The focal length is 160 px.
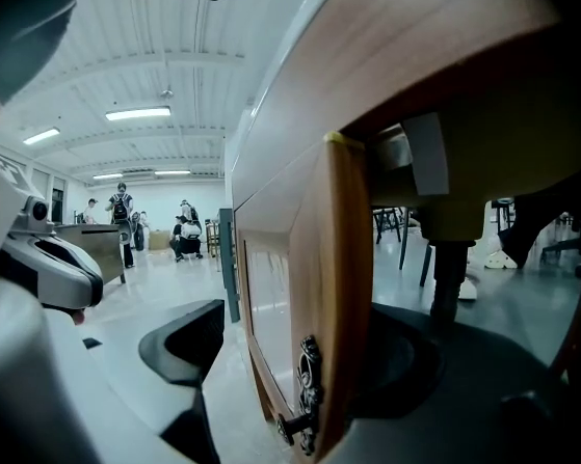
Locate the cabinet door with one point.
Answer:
[334,264]

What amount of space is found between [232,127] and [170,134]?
137.0cm

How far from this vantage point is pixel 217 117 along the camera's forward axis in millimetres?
2499

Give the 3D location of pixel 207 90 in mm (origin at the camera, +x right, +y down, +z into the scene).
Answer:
(-1326, -2252, 1762)

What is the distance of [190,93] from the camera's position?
5.638 ft

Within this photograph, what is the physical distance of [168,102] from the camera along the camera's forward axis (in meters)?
1.718

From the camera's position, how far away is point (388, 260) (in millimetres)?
1110

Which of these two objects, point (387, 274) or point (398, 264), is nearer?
point (387, 274)

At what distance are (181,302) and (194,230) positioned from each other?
1.890 m

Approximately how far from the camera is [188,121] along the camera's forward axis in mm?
2400

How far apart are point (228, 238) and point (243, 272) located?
0.706 m

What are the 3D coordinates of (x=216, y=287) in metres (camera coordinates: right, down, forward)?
(-0.781, 0.596, 1.539)

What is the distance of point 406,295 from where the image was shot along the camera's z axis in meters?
0.585

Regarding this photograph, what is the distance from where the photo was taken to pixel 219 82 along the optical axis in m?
1.653

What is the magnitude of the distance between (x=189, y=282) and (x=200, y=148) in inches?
144.63

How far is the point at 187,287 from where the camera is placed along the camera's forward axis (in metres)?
1.512
